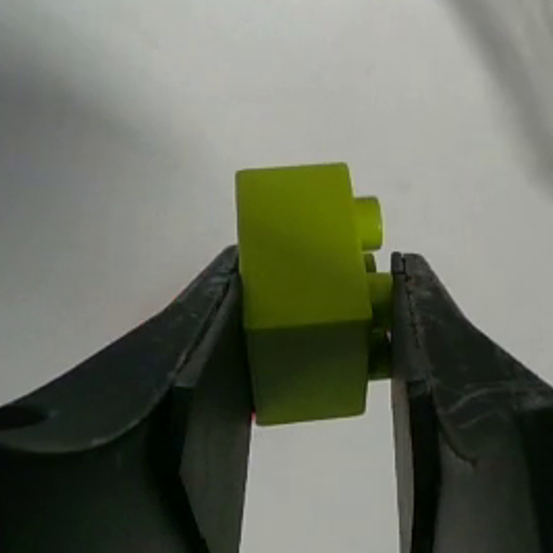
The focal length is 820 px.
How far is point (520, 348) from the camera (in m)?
0.358
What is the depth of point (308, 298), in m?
0.127
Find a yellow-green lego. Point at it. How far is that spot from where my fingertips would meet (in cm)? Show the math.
Where the fingertips would meet: pixel (327, 270), depth ≈ 14.9 cm
Yellow-green lego: pixel (314, 290), depth ≈ 12.8 cm
Ahead = object depth - fingertip depth = 12.8 - 14.9 = -2.1 cm
Right of the fingertips ≈ -0.1 cm
Down from the fingertips ≈ 0.1 cm
Straight-line distance = √(ahead² + right² + down²) = √((-2.1)² + (-0.1)² + 0.1²) = 2.1 cm
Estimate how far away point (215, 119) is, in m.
0.274
